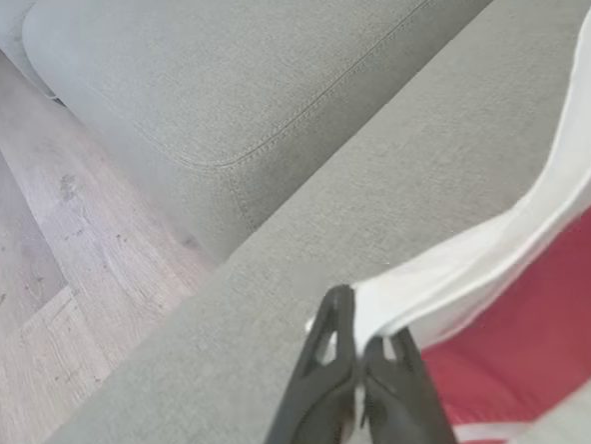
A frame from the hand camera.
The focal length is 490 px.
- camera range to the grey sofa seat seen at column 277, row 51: 20.2 inches
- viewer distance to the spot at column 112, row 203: 47.5 inches
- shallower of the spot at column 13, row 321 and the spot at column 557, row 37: the spot at column 557, row 37
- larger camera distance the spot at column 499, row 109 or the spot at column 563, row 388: the spot at column 499, row 109
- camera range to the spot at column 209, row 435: 9.2 inches
